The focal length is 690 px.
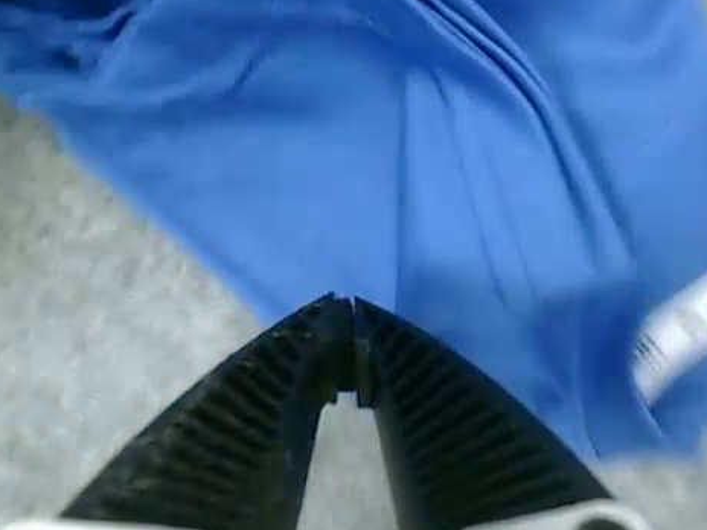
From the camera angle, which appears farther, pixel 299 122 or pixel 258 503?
pixel 299 122

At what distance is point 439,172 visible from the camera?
5.73 inches

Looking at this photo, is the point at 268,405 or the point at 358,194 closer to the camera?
the point at 268,405

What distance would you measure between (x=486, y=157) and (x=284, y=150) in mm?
45

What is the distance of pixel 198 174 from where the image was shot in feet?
0.520

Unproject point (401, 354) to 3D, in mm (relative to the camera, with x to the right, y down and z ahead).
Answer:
(8, 15, 118)

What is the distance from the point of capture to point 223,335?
0.184 meters

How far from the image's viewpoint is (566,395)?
0.501 feet

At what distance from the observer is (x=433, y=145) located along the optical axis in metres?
0.145

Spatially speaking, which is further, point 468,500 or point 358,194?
point 358,194

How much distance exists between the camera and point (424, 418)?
4.04 inches

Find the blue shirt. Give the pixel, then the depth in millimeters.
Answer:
(422, 110), 144 millimeters

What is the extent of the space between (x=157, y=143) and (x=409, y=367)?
0.081 m

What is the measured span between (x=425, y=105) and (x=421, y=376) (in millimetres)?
61

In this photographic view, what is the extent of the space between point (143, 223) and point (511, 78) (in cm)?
9.3

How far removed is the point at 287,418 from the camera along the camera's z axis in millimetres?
102

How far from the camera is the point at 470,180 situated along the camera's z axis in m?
0.145

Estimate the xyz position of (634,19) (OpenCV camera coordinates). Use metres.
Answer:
(0.058, -0.051, 0.138)
